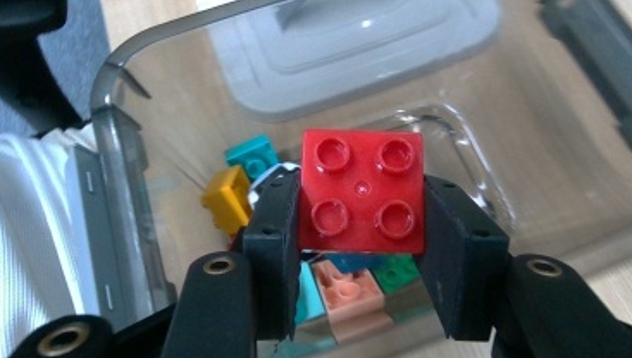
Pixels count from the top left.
the square building brick at x=362, y=190 observed depth: 9.9 cm
depth separation the spot at x=99, y=86 to the spot at x=510, y=95: 14.0 cm
viewer distance to the spot at x=290, y=37: 32.1 cm
